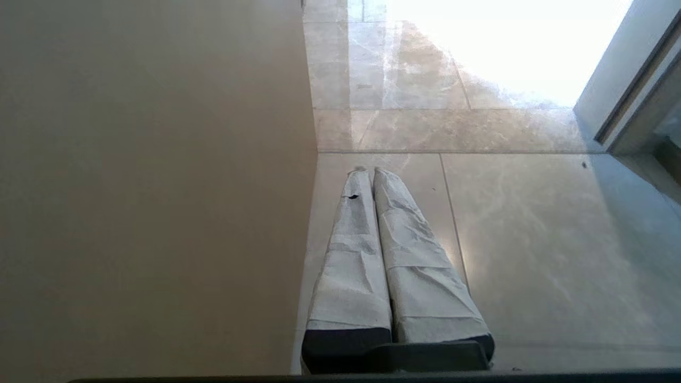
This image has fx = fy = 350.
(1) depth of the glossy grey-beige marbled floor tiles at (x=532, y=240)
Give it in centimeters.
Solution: 91.4 centimeters
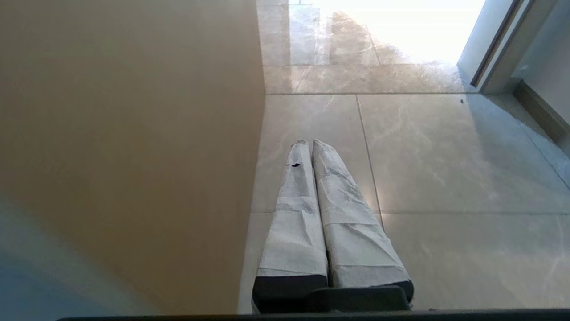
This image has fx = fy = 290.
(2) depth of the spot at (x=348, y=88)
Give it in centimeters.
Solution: 133.6 centimeters
